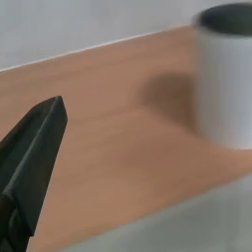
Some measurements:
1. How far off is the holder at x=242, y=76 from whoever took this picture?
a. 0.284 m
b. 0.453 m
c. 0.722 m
b
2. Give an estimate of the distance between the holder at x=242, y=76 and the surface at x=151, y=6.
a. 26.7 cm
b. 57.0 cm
b
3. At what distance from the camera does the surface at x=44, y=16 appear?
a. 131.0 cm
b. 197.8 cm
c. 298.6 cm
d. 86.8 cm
d
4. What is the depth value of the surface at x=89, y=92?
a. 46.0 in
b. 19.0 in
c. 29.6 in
c
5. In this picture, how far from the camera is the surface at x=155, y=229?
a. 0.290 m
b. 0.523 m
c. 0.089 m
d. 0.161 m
b
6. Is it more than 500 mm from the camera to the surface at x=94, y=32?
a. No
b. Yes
b
